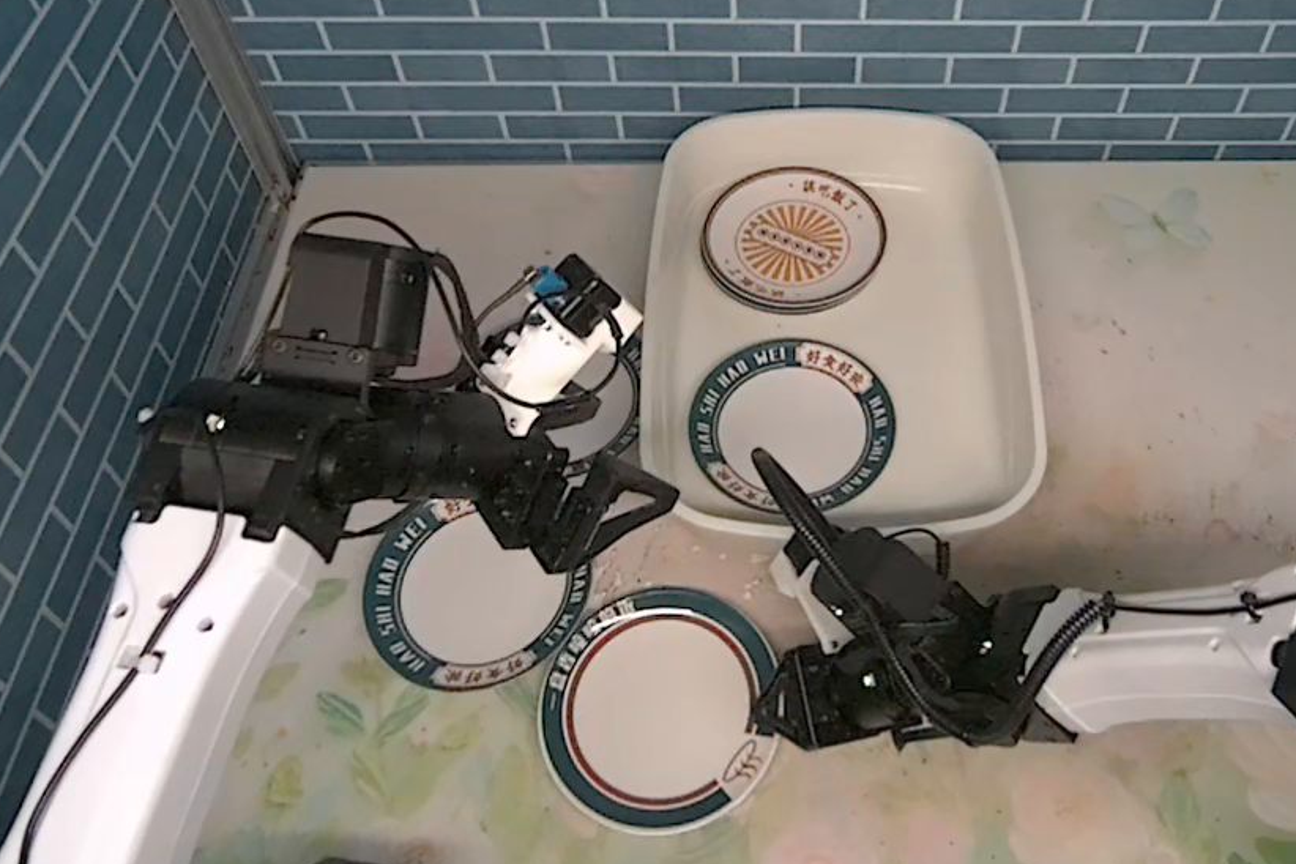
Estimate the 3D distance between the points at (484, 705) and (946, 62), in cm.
72.5
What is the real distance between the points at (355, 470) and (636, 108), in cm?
76.0
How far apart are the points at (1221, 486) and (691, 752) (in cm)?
49.6
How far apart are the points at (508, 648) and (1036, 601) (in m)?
0.434
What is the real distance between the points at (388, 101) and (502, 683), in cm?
62.3
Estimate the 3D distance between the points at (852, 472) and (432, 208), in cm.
55.4
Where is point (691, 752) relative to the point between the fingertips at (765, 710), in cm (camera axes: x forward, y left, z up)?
-1.9, 5.4, -2.4
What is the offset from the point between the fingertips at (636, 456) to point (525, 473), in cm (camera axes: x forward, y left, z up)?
-9.5, 4.4, 0.6
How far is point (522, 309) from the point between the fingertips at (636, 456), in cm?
14.3
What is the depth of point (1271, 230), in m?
1.209
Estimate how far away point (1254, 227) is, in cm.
121.2
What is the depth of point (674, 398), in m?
1.019
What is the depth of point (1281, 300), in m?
1.126
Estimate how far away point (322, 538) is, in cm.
49.0
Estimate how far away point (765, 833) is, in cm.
81.7
